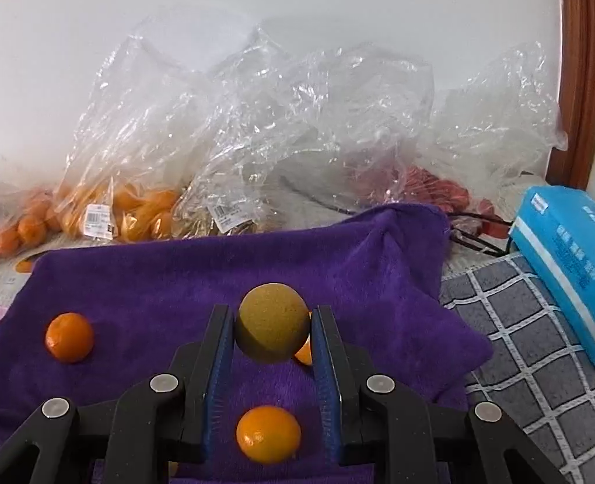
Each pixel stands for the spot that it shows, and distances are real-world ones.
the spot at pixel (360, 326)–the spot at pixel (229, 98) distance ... 24.3 cm
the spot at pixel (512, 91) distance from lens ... 31.5 cm
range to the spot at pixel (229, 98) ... 33.0 cm
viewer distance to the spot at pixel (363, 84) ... 22.3 cm
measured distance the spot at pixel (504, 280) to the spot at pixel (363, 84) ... 19.0 cm
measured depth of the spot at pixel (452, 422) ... 6.7 cm
